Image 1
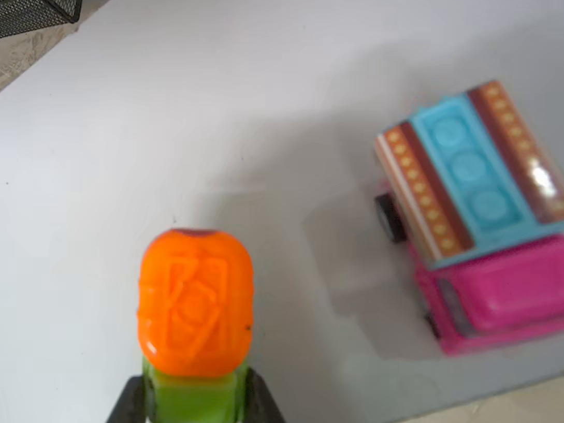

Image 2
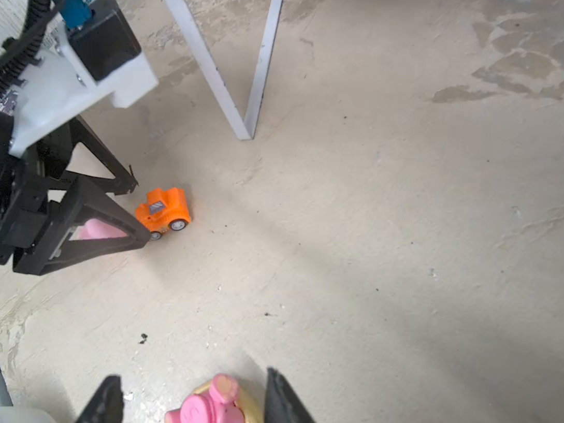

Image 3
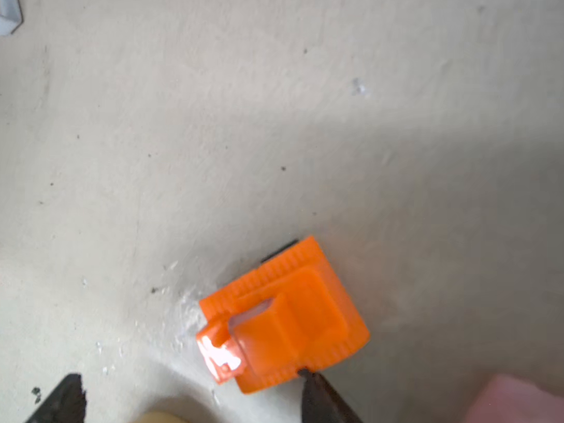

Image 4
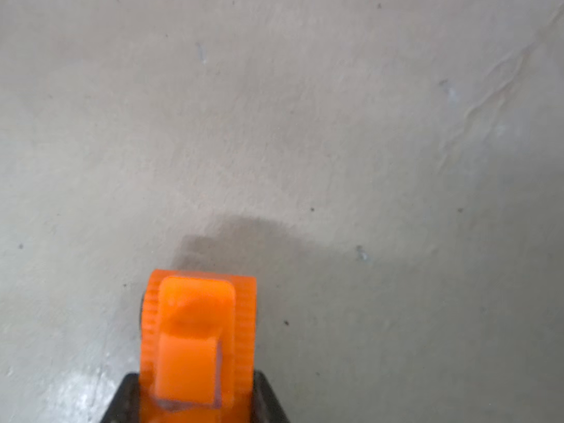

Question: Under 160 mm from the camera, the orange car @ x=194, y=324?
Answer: Yes.

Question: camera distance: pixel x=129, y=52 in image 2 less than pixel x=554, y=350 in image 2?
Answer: Yes.

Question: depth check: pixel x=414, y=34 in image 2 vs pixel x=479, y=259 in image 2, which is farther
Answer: Pixel x=414, y=34 in image 2.

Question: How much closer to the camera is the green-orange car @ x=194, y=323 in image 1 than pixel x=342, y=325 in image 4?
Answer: 43 mm.

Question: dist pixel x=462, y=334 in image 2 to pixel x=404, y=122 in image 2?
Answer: 132 mm.

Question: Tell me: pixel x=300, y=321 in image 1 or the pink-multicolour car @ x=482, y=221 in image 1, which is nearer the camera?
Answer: The pink-multicolour car @ x=482, y=221 in image 1.

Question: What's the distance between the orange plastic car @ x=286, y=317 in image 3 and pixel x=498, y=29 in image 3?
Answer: 82 mm.

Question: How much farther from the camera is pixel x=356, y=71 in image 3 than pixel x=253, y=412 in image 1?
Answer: 25 mm.

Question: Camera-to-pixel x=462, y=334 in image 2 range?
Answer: 208 mm.

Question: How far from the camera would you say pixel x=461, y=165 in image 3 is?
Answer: 101 mm.

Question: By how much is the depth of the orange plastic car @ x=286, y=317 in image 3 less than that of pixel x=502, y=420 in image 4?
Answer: 23 mm.

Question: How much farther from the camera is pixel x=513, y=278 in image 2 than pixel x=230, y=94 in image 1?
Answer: 82 mm.

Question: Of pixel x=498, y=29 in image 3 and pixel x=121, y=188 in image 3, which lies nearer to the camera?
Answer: Pixel x=498, y=29 in image 3.

